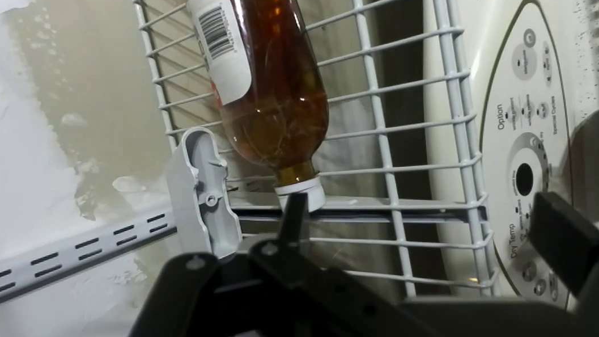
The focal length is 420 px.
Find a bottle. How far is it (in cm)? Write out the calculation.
Pixel: (241, 3)
Endpoints: (213, 88), (314, 57)
Size in pixels = sqrt((314 - 213)^2 + (88 - 57)^2) = 106 px
Real size: about 6.3 cm
Depth = focal length * real size / size in pixels = 420 * 6.3 / 106 = 25.0 cm
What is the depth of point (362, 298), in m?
0.089
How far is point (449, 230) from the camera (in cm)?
26.3
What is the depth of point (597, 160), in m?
0.476
